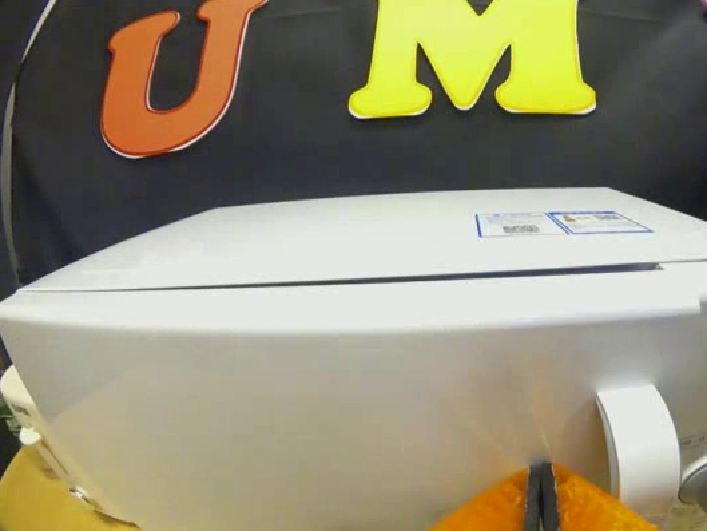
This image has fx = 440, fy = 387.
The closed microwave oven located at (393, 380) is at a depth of 120 millimeters.
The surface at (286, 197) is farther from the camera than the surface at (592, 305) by 481 millimeters.
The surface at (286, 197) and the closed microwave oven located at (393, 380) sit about 495 millimeters from each other.
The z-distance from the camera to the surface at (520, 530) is 88 millimeters.
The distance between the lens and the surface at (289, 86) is 552 millimeters.
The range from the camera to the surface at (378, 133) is 547 millimeters.
